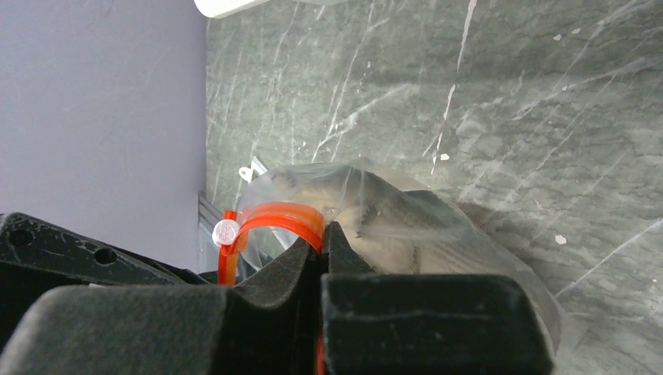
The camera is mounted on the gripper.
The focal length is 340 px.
**Question:** How far into the scene is the spot at pixel (136, 185), counting from the camera? Report lengths in meters.
**Answer:** 0.642 m

**Question:** The spot at pixel (528, 87): more than 0.38 m from the lens or not?
**Answer:** no

**Question:** please estimate depth for the spot at pixel (377, 68)
Report lengths in meters.
**Answer:** 0.349 m

**Question:** What distance is the spot at pixel (289, 30) from the camera at? Report lengths in meters.
**Answer:** 0.441 m

**Question:** What's the distance from my viewpoint to the spot at pixel (73, 42)? Report lengths in meters.
**Answer:** 0.511 m

